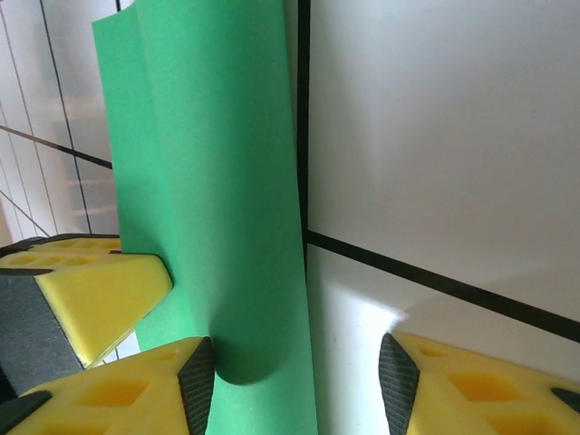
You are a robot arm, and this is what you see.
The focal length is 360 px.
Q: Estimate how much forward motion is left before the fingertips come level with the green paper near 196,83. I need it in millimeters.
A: ~14 mm.
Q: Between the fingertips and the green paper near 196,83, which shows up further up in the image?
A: The green paper near 196,83.
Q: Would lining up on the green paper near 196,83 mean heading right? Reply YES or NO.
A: NO.
